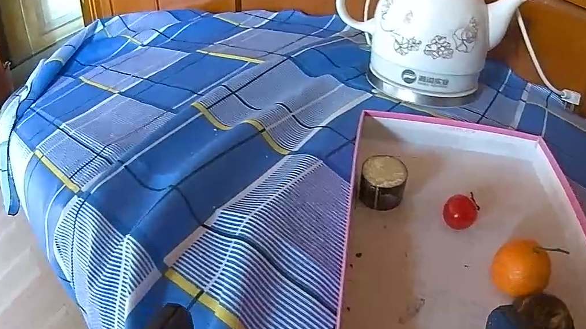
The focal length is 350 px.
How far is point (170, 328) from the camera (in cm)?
8.9
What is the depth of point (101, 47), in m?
0.57
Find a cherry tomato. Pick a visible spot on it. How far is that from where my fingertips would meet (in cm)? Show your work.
Where the fingertips would meet: at (338, 294), depth ≈ 13.1 cm
Cherry tomato: at (460, 210), depth ≈ 24.7 cm
Forward = object depth − fingertip depth = 24.7 − 13.1 = 11.6 cm
Right of the fingertips ≈ 9.0 cm
Down from the fingertips ≈ -2.9 cm
Straight-line distance = √(forward² + right² + down²) = √(11.6² + 9.0² + (-2.9)²) = 15.0 cm
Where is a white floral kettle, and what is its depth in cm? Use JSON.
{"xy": [435, 29], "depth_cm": 34.9}
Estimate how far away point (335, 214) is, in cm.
26.4
